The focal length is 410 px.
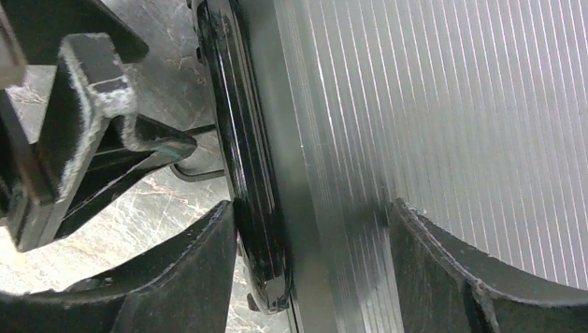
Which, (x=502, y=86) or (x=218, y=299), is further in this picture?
(x=502, y=86)

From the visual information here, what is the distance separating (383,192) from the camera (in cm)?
14.7

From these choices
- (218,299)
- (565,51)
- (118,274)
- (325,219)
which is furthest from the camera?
(565,51)

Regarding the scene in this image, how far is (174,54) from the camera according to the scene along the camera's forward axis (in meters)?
0.23

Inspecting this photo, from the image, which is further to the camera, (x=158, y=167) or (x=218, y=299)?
(x=158, y=167)

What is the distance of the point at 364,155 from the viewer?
14.5 centimetres

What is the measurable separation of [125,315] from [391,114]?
11.1 cm

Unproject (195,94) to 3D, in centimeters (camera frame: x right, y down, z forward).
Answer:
(-5.6, -4.2, 23.4)

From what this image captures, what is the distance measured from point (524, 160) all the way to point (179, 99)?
0.587 ft

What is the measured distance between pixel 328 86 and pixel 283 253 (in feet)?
0.20

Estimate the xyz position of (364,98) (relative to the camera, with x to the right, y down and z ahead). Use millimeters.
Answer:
(26, -25, 145)

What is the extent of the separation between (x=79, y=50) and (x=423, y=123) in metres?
0.11

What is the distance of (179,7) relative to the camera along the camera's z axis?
0.761ft

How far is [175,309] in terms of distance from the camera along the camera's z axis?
0.09 metres

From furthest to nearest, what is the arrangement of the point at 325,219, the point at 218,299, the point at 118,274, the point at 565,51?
the point at 565,51 → the point at 325,219 → the point at 218,299 → the point at 118,274

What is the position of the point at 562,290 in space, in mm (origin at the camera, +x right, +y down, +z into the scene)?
(45, 21, 65)

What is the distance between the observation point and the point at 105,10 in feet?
0.60

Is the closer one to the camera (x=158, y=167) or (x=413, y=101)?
(x=413, y=101)

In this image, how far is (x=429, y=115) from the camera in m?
0.15

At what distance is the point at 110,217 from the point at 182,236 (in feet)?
0.47

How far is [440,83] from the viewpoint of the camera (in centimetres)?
15.2

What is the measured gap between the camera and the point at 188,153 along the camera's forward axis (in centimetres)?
20.3

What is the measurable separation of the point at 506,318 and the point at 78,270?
227 mm
